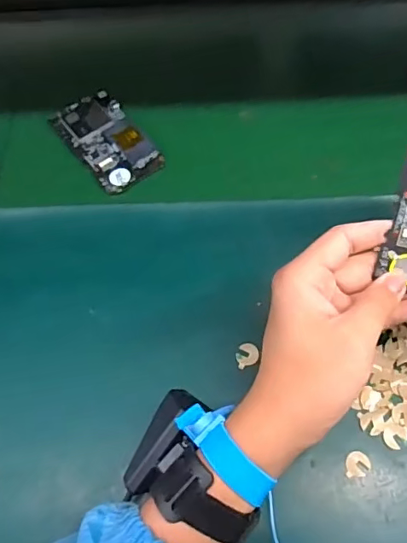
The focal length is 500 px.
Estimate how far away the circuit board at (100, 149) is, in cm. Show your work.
Edges: (73, 102), (140, 181)
Physical span ≈ 10.4 cm
Apparent span = √((140 - 73)² + (181 - 102)²) = 104 px
Depth = focal length × physical span / apparent span = 500 × 10.4 / 104 = 50.0 cm
